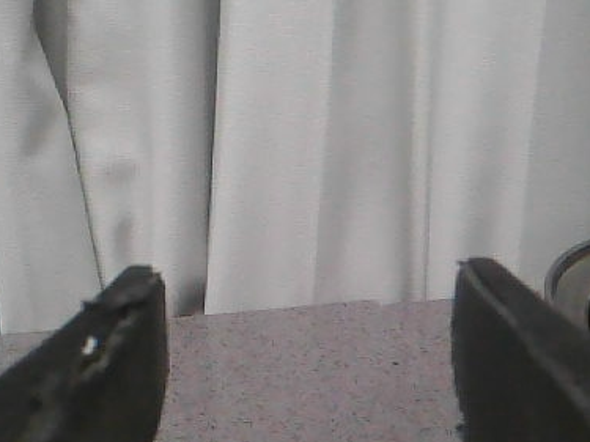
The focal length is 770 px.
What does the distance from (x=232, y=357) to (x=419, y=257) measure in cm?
19.2

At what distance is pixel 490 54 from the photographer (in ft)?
1.920

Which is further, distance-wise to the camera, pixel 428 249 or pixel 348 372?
pixel 428 249

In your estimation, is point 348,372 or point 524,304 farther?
point 348,372

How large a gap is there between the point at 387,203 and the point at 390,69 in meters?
0.108

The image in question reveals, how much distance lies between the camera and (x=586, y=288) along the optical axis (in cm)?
34.7

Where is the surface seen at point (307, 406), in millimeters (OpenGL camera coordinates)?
(8, -113, -495)

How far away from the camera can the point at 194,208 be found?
0.590m

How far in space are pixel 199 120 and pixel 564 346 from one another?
0.501 meters

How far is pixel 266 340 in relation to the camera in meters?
0.577

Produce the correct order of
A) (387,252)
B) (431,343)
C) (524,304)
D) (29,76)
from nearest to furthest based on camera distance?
(524,304)
(29,76)
(431,343)
(387,252)

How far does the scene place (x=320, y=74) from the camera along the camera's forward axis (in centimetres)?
56.0

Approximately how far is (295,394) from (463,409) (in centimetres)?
40.5

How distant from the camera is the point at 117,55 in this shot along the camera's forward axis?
559 mm

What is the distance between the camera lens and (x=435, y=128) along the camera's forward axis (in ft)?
2.029

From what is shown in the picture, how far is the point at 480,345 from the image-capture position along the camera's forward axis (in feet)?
0.335

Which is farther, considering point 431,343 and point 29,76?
point 431,343

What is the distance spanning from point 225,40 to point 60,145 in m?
0.140

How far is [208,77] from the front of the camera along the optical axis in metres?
0.566

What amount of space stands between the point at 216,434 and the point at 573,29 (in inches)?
15.51

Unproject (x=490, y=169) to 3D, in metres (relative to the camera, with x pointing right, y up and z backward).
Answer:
(0.156, 0.042, -0.618)

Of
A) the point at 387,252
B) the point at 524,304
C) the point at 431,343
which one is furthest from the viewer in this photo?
the point at 387,252

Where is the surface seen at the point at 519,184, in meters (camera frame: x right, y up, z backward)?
(0.181, 0.029, -0.623)
